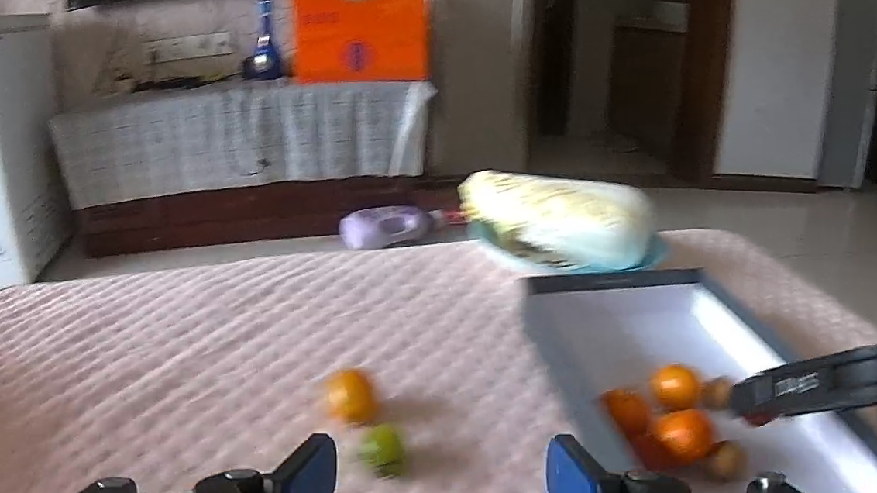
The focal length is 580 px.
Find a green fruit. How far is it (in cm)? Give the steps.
Pixel: (381, 449)
Opposite edges: (377, 426), (387, 476)
Size in pixels = √((387 - 377)² + (476 - 426)²) = 51 px
True size ≈ 2.9 cm
Depth = focal length × true size / size in pixels = 580 × 2.9 / 51 = 33.0 cm
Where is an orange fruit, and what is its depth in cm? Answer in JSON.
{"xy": [678, 387], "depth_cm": 36.2}
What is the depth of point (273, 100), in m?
1.625
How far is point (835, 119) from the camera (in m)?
2.631
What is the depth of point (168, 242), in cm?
175.9
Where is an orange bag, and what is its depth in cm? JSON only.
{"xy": [359, 19], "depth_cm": 157.0}
